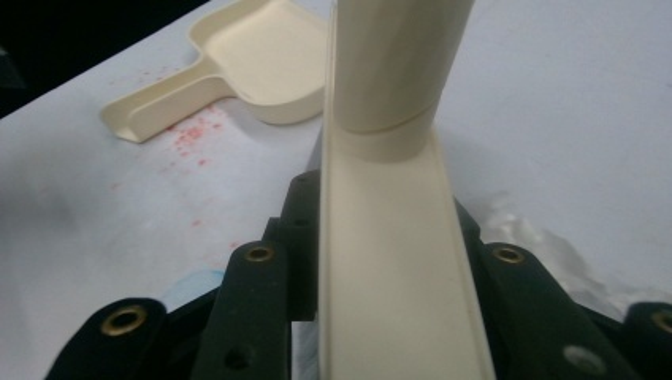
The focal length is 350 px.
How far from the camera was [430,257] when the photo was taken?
74 mm

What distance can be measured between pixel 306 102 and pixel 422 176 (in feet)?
0.43

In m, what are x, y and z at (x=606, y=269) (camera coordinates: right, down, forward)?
(0.101, 0.030, 0.127)

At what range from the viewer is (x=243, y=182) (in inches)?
7.63

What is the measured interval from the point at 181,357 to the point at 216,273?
0.10 meters

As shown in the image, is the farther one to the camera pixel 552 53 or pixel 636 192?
pixel 552 53

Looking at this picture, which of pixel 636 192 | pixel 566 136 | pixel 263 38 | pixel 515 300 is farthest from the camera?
pixel 263 38

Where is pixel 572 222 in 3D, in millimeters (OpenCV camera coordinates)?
(98, 14, 141)

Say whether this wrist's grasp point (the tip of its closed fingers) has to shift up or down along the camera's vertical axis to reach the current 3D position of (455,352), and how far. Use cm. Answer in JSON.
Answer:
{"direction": "down", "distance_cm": 2.2}

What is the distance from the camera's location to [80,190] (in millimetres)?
221

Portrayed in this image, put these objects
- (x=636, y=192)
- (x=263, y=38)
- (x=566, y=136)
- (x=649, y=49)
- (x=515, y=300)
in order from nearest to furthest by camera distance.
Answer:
(x=515, y=300)
(x=636, y=192)
(x=566, y=136)
(x=649, y=49)
(x=263, y=38)

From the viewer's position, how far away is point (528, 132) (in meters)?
0.17

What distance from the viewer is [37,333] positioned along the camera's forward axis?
162mm

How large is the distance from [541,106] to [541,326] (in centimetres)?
16.4

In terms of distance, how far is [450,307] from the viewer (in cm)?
6.6

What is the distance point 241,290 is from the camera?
0.206ft

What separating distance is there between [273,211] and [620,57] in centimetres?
21.1

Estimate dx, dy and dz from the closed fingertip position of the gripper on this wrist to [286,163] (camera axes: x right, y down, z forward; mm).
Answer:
(-37, -21, 83)

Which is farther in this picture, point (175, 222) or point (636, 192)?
point (175, 222)

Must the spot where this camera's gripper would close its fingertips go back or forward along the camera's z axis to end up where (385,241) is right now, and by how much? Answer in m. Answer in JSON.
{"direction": "back", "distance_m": 0.035}

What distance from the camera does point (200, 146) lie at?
8.70 inches

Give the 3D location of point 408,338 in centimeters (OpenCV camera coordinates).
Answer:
(1.3, 2.7, 6.3)

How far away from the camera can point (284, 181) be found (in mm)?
188

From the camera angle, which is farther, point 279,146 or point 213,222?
point 279,146

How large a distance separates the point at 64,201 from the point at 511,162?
0.26 meters

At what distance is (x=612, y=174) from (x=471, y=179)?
5.9 centimetres

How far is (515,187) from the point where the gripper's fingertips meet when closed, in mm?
86
